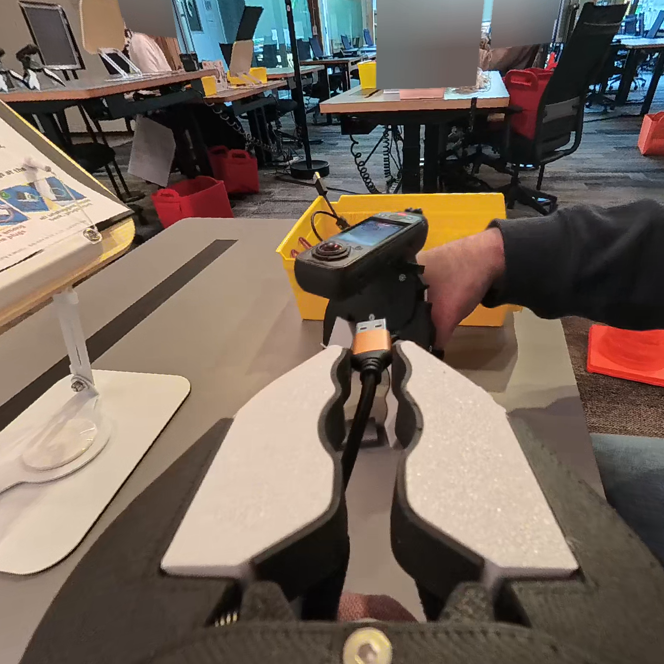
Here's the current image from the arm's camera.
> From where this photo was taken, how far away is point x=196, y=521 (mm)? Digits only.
69
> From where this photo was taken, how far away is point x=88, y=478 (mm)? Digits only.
365
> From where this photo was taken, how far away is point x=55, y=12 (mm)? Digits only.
2900
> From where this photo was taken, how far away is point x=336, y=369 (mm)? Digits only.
112
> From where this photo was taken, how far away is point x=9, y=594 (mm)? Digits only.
288
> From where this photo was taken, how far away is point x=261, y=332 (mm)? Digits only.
541
